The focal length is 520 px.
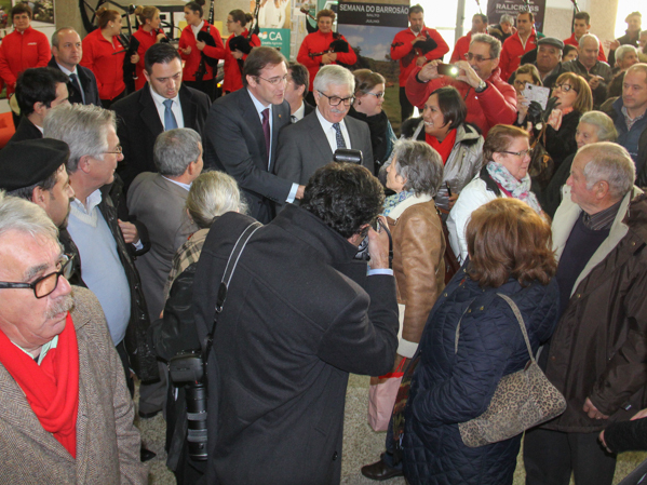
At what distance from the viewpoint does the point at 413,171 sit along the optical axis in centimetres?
255

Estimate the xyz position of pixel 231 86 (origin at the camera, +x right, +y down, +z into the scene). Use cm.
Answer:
(-134, -226, 760)

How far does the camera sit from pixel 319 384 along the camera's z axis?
1.62 meters

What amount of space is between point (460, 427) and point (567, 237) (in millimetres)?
1178

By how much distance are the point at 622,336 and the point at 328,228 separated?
4.45 feet

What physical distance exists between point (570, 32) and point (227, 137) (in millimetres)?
9813

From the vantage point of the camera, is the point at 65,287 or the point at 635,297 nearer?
the point at 65,287

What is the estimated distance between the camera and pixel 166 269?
9.15ft

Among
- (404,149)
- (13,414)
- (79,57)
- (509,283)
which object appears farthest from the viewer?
(79,57)

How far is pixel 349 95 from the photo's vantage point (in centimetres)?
345

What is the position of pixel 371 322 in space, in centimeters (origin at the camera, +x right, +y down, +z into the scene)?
(15, 25, 162)

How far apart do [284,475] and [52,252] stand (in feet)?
3.07

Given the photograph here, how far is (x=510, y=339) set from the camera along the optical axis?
1.78 meters

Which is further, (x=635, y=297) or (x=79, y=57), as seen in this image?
(x=79, y=57)

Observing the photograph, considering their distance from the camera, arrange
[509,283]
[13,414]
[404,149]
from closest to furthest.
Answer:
[13,414]
[509,283]
[404,149]

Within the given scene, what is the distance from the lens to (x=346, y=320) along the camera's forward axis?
57.4 inches

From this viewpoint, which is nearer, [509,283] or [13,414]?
[13,414]

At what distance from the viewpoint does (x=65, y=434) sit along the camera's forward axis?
1365 millimetres

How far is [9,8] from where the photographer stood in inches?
275

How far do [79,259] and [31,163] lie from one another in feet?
1.30

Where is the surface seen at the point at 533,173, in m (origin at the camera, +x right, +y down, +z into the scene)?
(1.64, -0.54, 4.13)

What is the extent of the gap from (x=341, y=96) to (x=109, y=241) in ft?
5.97

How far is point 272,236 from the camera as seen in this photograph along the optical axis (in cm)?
154
